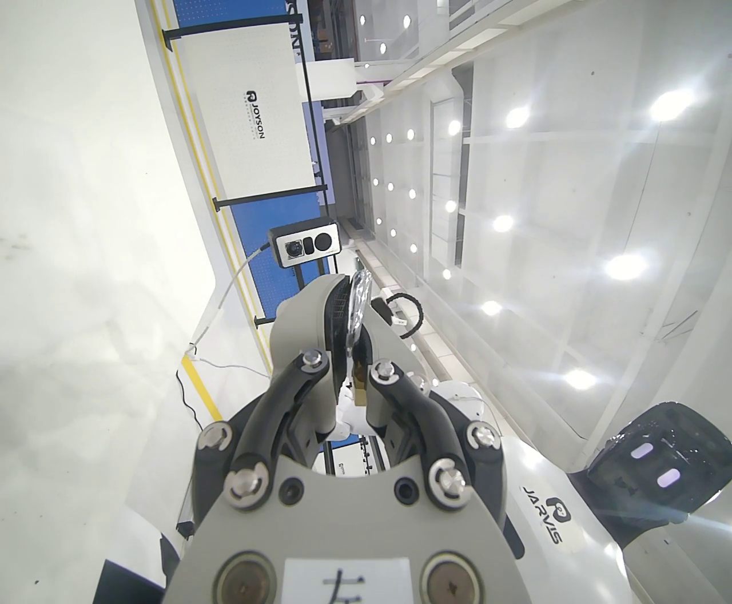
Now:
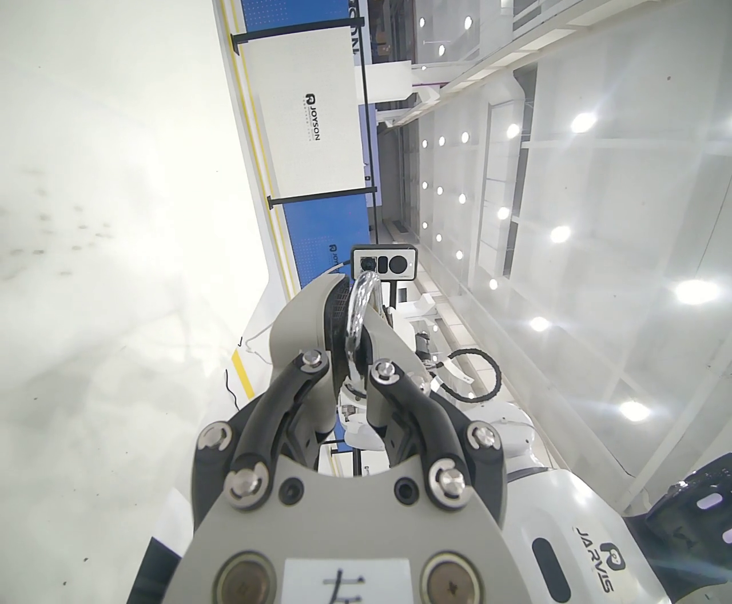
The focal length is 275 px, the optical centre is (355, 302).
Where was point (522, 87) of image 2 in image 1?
[461, 85]
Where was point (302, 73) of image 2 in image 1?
[241, 70]
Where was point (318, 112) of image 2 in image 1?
[261, 110]
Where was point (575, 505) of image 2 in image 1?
[522, 467]
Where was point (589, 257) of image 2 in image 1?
[529, 243]
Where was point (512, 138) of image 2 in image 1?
[454, 134]
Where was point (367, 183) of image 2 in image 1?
[317, 181]
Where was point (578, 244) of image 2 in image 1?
[520, 231]
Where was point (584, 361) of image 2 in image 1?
[532, 338]
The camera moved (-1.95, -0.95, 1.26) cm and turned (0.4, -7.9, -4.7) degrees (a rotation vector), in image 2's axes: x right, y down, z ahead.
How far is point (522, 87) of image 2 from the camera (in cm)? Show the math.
In image 1: (461, 85)
Lens distortion: too large to triangulate
Depth ≈ 474.9 cm
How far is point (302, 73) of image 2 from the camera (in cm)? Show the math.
In image 1: (241, 70)
Lens distortion: too large to triangulate
Depth ≈ 217.5 cm
